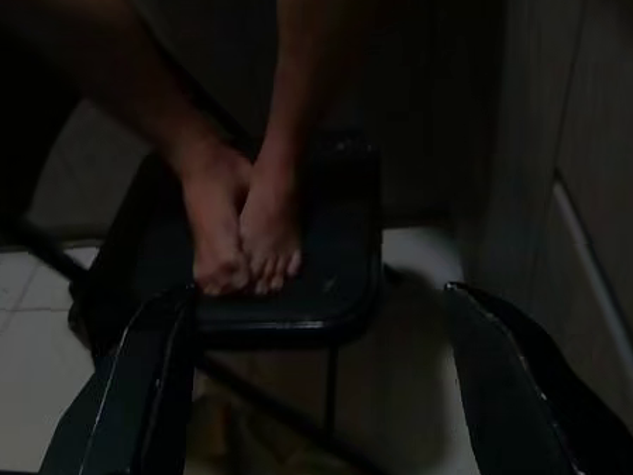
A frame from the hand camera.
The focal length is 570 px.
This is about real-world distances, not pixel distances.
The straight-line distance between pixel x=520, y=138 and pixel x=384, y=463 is fifty-three centimetres.
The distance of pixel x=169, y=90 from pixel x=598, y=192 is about forty-six centimetres.
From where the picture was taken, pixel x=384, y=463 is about eighty-two centimetres away.
